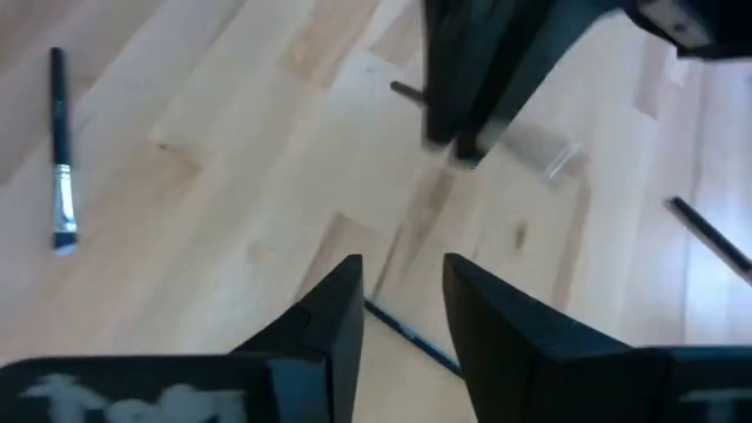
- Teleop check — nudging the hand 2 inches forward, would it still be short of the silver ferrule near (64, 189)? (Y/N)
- Y
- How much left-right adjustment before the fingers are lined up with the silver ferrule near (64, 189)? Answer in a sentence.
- To line the gripper up with the silver ferrule near (64, 189), it needs to move 7.6 inches to the left.
